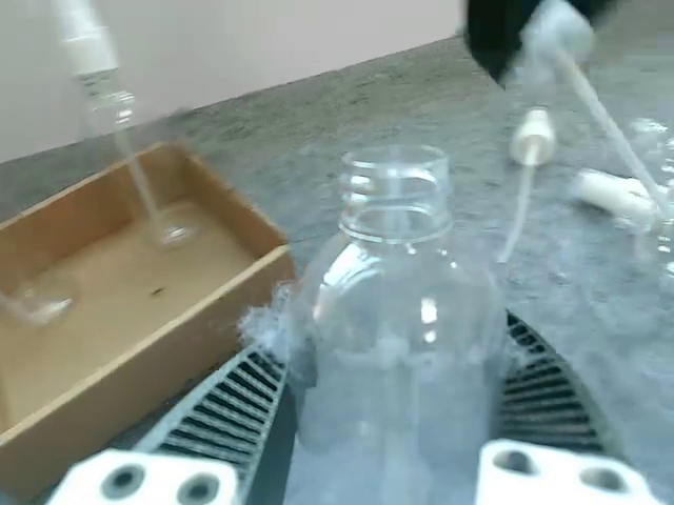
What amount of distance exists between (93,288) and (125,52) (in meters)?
0.21

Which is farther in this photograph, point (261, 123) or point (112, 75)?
point (261, 123)

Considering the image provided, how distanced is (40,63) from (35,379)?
263mm

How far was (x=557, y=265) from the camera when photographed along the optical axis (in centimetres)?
24.1

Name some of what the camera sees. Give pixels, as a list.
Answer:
- upright clear bottle (395,337)

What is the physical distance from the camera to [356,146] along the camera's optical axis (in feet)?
1.12

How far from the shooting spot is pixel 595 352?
0.680ft

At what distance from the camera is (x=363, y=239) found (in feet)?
0.34

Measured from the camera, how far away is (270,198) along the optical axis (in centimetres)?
31.9

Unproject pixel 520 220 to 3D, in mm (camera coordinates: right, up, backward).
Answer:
(103, 18, -267)

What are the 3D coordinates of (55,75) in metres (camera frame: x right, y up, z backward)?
(-0.227, 0.144, -0.384)

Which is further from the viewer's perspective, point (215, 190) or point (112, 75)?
point (215, 190)

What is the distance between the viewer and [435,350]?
100 mm

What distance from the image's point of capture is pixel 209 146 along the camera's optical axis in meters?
0.38

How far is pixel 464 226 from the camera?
0.889ft

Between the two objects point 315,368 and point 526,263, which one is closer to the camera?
point 315,368

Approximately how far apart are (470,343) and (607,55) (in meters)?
0.36

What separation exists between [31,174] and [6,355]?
0.20 meters
